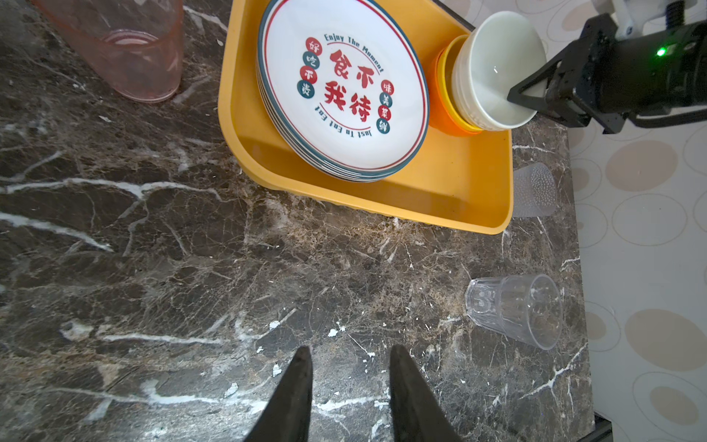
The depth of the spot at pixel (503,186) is 33.4 centimeters.
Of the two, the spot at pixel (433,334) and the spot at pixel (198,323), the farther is the spot at pixel (433,334).
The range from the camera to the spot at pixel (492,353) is 38.3 centimeters.
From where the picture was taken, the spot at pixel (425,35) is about 32.4 centimeters away.
